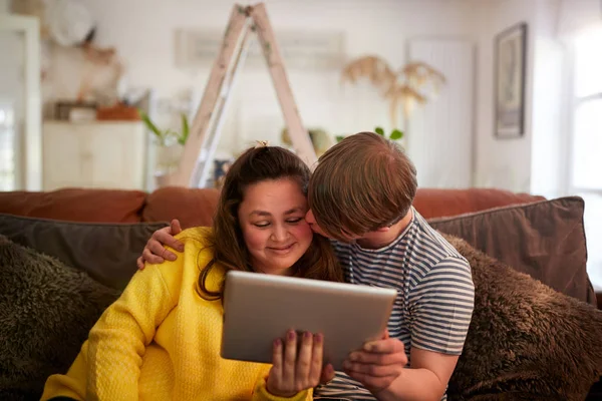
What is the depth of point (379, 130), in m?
3.111
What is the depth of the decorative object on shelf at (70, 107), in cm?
536.7
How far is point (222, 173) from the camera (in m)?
2.789
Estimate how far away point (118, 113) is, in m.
5.121
